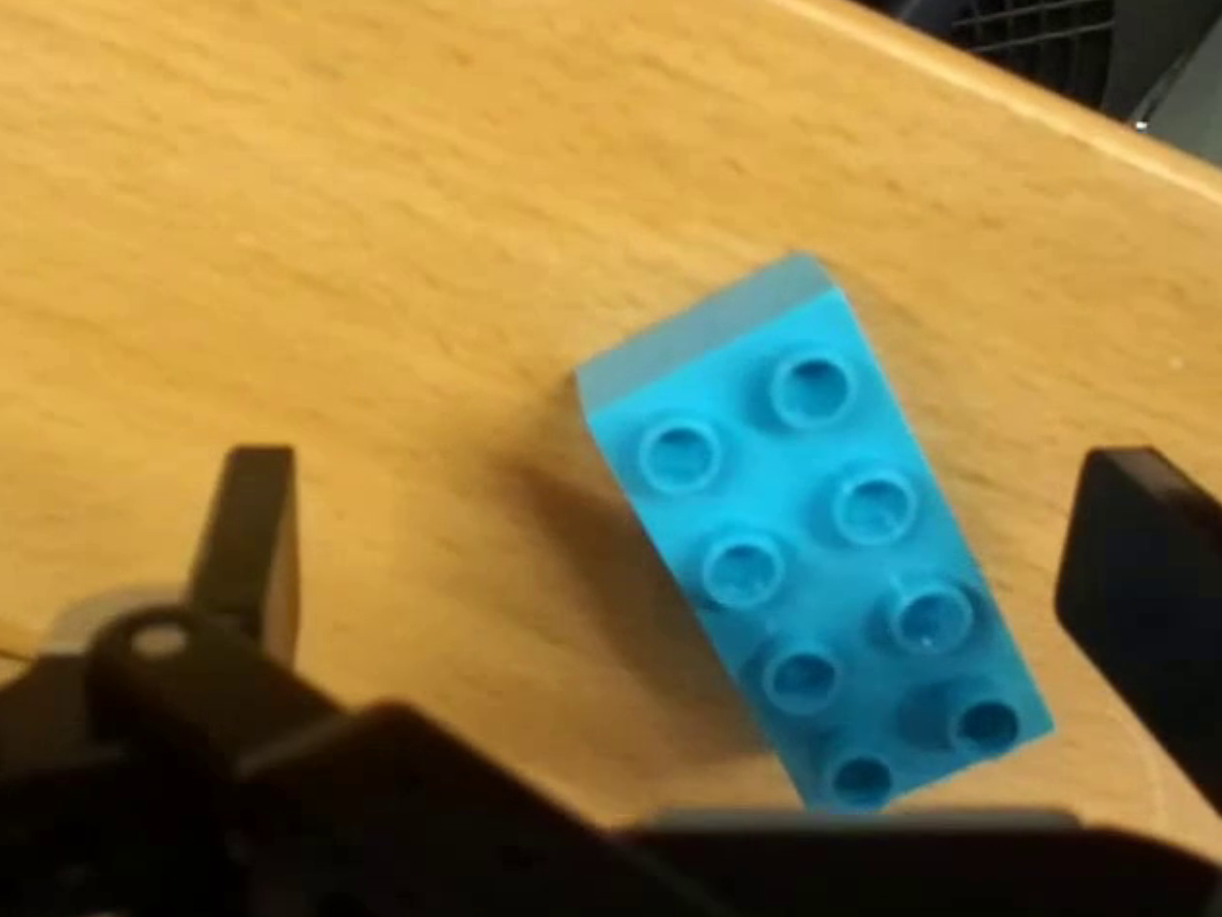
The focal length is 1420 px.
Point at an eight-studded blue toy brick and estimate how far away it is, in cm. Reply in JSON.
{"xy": [803, 542], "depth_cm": 16.3}
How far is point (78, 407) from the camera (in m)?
0.18
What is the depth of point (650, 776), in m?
0.20
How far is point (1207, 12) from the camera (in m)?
0.30
